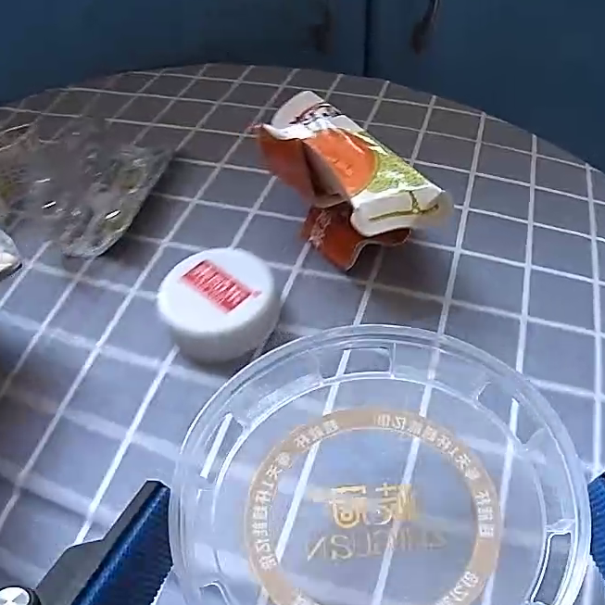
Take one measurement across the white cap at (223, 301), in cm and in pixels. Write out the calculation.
Real span ≈ 3.7 cm
Edge pixels: (169, 329), (273, 277)
Span in pixels = √((273 - 169)² + (329 - 277)²) = 116 px
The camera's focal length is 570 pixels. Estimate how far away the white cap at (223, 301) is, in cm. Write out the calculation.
Distance from the camera = focal length × real span / span in pixels = 570 × 3.7 / 116 = 18.2 cm
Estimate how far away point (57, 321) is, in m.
0.179
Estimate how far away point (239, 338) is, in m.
0.170
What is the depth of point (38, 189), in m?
0.226
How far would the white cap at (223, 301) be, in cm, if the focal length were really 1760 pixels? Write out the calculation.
Distance from the camera = focal length × real span / span in pixels = 1760 × 3.7 / 116 = 56.1 cm
